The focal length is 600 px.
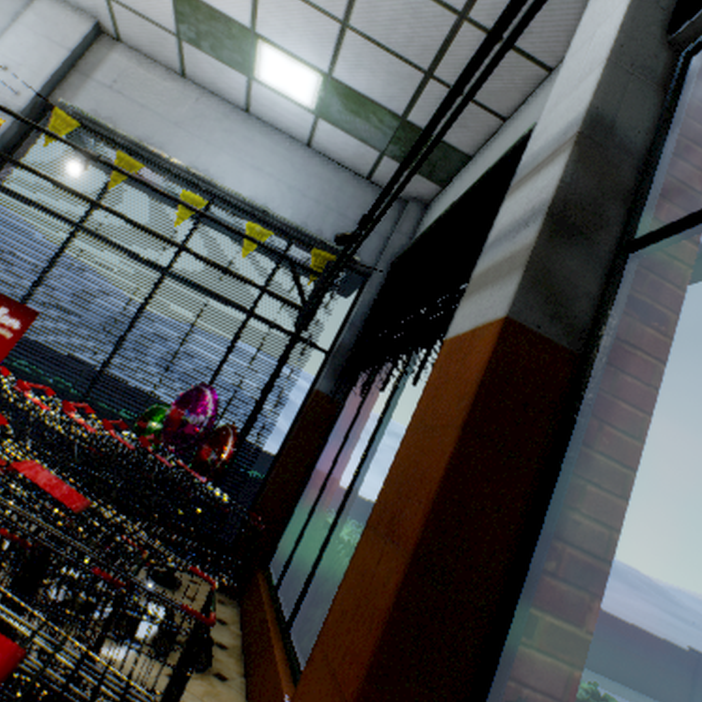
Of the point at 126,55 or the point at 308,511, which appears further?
the point at 126,55

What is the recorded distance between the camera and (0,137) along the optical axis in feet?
22.5

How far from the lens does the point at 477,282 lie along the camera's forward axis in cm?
280

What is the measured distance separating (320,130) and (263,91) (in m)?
0.80

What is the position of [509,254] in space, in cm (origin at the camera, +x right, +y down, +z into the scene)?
(70, -43, 252)

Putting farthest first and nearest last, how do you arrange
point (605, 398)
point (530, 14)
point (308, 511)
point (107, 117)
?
point (107, 117), point (308, 511), point (605, 398), point (530, 14)

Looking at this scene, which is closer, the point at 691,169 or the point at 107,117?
the point at 691,169

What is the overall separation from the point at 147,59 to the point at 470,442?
24.1ft

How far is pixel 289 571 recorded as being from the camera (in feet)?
19.2

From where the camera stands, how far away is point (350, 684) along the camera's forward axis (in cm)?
209

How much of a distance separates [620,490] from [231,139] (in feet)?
22.1

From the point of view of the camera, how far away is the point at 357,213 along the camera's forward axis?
7781 mm

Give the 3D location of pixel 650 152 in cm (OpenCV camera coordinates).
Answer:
(132, -87, 241)

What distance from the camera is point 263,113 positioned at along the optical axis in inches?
293

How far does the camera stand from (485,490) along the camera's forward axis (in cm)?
213

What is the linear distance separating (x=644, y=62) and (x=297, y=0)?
3.75 m

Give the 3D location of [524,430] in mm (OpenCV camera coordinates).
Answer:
(636, 275, 2182)

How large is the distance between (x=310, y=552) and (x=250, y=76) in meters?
5.12

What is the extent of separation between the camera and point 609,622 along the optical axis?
54.9 feet

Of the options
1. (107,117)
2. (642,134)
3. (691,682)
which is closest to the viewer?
(642,134)

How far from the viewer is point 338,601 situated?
8.55ft

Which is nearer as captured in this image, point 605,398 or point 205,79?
point 605,398

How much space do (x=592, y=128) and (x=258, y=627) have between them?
4518mm
